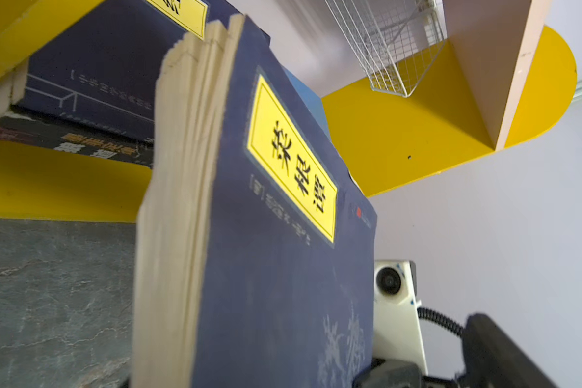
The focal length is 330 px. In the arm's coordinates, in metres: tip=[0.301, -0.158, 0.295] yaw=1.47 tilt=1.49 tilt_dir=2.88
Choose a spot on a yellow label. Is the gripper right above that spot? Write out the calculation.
Yellow label: pixel (279, 149)
Spot straight below the gripper: left of the picture
Error right in the picture ≈ -0.034 m, after correcting for the viewing angle (in raw pixels, the point is right of the landing spot)
Error up in the picture ≈ 0.043 m
Picture right, in the arm's axes = (cos(yaw), sin(yaw)) = (cos(1.47), sin(1.47)) = (0.101, 0.995)
Picture up, in the arm's axes = (-sin(yaw), cos(yaw)) = (-0.995, 0.101)
Move = error right * picture right + error up * picture up = -0.034 * (0.101, 0.995) + 0.043 * (-0.995, 0.101) = (-0.046, -0.029) m
Goal = tip + move = (0.301, -0.158) + (-0.046, -0.029) = (0.255, -0.187) m
Distance to move = sqrt((-0.046)^2 + (-0.029)^2) = 0.054 m
Lined up (within 0.02 m)? 0.054 >= 0.02, so no
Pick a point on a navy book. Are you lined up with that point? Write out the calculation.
Navy book: pixel (260, 175)
Spot straight below the gripper: left of the picture
Error right in the picture ≈ -0.039 m, after correcting for the viewing angle (in raw pixels, the point is right of the landing spot)
Error up in the picture ≈ 0.027 m
Picture right, in the arm's axes = (cos(yaw), sin(yaw)) = (cos(1.47), sin(1.47)) = (0.101, 0.995)
Picture up, in the arm's axes = (-sin(yaw), cos(yaw)) = (-0.995, 0.101)
Move = error right * picture right + error up * picture up = -0.039 * (0.101, 0.995) + 0.027 * (-0.995, 0.101) = (-0.031, -0.036) m
Goal = tip + move = (0.301, -0.158) + (-0.031, -0.036) = (0.270, -0.194) m
Distance to move = sqrt((-0.031)^2 + (-0.036)^2) = 0.048 m
Lined up (within 0.02 m)? 0.048 >= 0.02, so no
